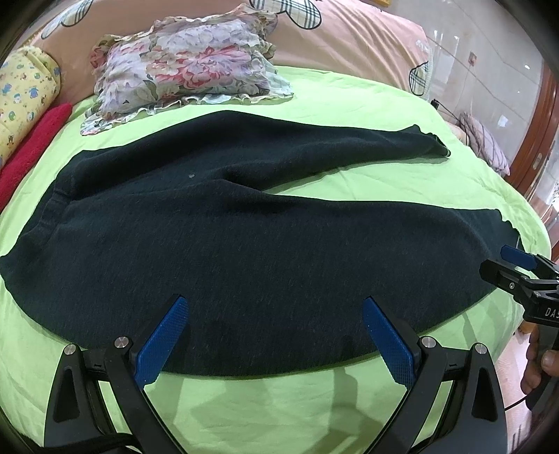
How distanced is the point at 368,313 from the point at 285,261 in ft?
0.253

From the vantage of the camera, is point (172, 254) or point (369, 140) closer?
point (172, 254)

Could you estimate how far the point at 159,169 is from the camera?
0.222 metres

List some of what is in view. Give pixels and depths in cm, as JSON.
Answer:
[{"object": "floral garment", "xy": [189, 66], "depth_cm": 30.5}]

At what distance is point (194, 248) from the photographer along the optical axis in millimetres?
163

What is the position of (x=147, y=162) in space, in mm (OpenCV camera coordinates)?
(-153, -86, 214)

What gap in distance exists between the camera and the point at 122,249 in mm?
152

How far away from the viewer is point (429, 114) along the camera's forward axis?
1.660 ft

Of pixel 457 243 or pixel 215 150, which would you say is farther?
pixel 215 150

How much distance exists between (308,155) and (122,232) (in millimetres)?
215

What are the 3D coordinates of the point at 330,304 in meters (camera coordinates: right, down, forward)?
(0.038, 0.049, 0.142)

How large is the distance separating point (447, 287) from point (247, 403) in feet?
0.617

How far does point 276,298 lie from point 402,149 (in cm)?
29.6

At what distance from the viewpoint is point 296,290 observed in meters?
0.148

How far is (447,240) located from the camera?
0.174 meters

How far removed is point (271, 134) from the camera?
0.881 feet

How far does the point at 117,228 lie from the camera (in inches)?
6.40

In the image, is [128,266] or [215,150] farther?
[215,150]
